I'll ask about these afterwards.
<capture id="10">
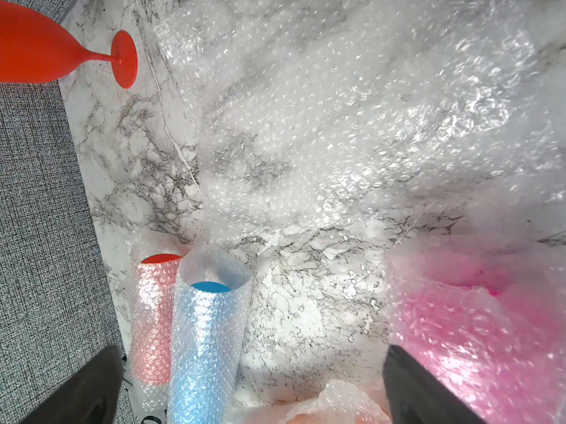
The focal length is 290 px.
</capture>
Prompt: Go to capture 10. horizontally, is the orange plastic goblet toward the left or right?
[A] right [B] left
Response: B

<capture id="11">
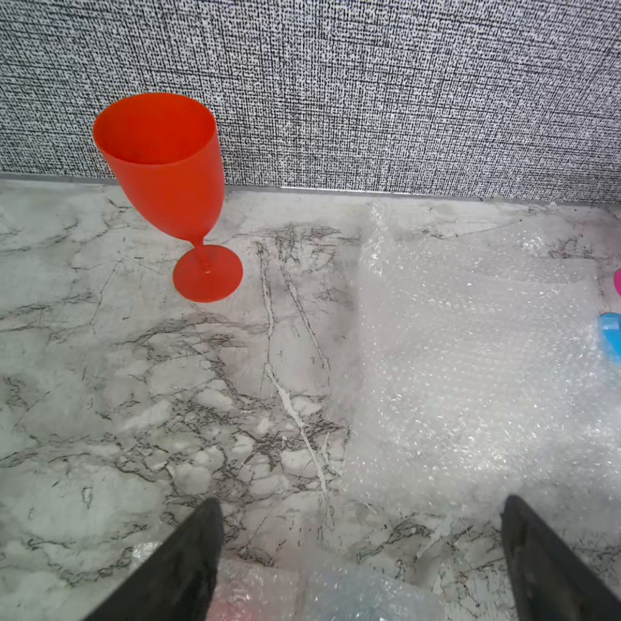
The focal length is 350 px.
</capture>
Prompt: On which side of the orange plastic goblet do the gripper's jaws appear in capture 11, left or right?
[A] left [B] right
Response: B

